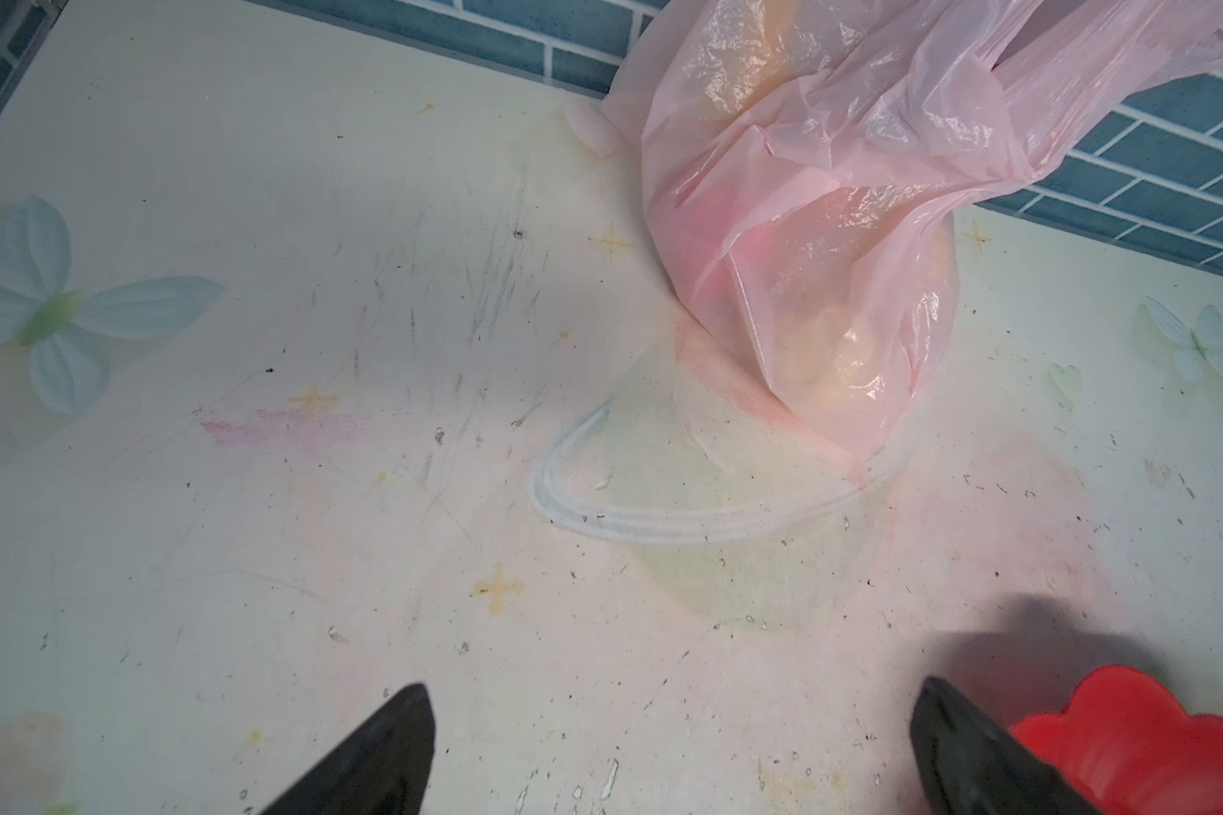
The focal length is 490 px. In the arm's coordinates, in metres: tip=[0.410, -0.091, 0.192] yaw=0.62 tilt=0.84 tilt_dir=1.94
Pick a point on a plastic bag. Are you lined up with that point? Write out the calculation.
Plastic bag: at (846, 89)
Spot straight below the gripper: (569, 643)
Offset right in the image ≈ 0.101 m
Offset up in the image ≈ 0.235 m
Image right, in the arm's axes = (cos(yaw), sin(yaw)) = (cos(0.62), sin(0.62)) = (0.814, 0.581)
Image up, in the arm's axes = (-sin(yaw), cos(yaw)) = (-0.581, 0.814)
Move = offset right × image right + offset up × image up = 0.101 × (0.814, 0.581) + 0.235 × (-0.581, 0.814) = (-0.054, 0.250) m
Target = tip + move = (0.410, -0.091) + (-0.054, 0.250) = (0.356, 0.159) m
Distance to move = √((-0.054)² + 0.250²) = 0.256 m
Lined up (within 0.02 m)? 0.256 ≥ 0.02, so no
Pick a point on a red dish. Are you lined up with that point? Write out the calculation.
Red dish: at (1147, 758)
Spot straight below the gripper: (569, 643)
Offset right in the image ≈ 0.303 m
Offset up in the image ≈ -0.055 m
Image right, in the arm's axes = (cos(yaw), sin(yaw)) = (cos(0.62), sin(0.62)) = (0.814, 0.581)
Image up, in the arm's axes = (-sin(yaw), cos(yaw)) = (-0.581, 0.814)
Move = offset right × image right + offset up × image up = 0.303 × (0.814, 0.581) + (-0.055) × (-0.581, 0.814) = (0.279, 0.131) m
Target = tip + move = (0.410, -0.091) + (0.279, 0.131) = (0.689, 0.040) m
Distance to move = √(0.279² + 0.131²) = 0.308 m
Lined up (within 0.02 m)? 0.308 ≥ 0.02, so no
